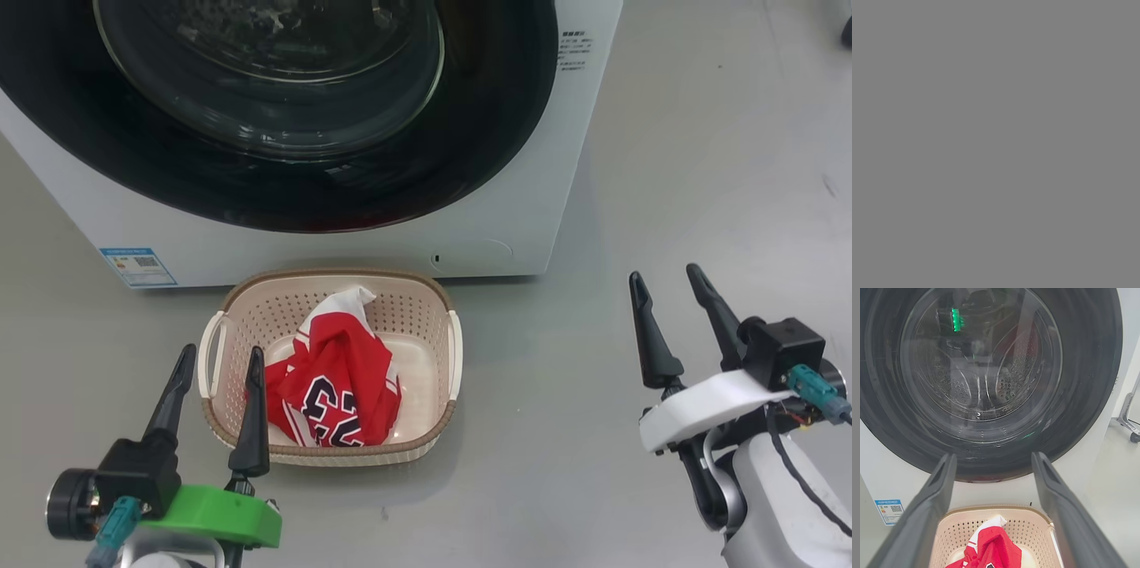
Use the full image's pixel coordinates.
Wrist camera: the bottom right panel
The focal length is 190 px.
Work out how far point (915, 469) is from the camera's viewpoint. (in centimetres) 47.3 centimetres
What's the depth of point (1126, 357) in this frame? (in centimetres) 37.3 centimetres
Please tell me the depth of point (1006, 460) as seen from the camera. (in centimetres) 42.8 centimetres
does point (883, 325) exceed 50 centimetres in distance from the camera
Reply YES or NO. NO
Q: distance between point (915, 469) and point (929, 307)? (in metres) 0.356 metres
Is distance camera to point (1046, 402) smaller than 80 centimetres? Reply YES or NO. YES
